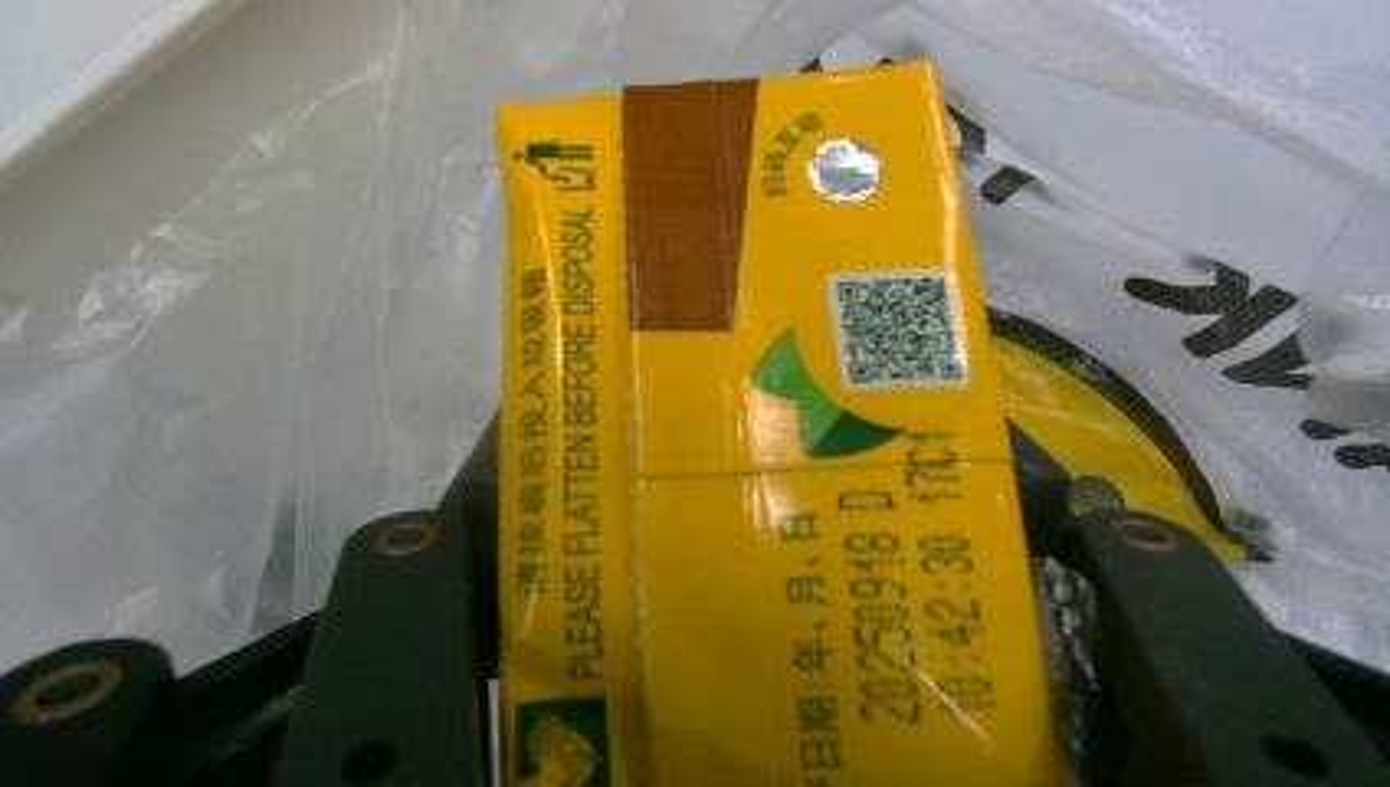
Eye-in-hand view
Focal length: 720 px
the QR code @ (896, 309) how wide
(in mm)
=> The QR code @ (896, 309) measures 12 mm across.
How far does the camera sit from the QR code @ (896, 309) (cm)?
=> Looking through the camera, the QR code @ (896, 309) is about 7.1 cm away.
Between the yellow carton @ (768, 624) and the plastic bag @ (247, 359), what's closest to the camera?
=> Comparing how far the yellow carton @ (768, 624) and the plastic bag @ (247, 359) are from the camera, the nearer is the yellow carton.
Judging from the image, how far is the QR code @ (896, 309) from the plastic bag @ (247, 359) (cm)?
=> In the real scene, the QR code @ (896, 309) and the plastic bag @ (247, 359) are separated by 10.3 cm, point to point.
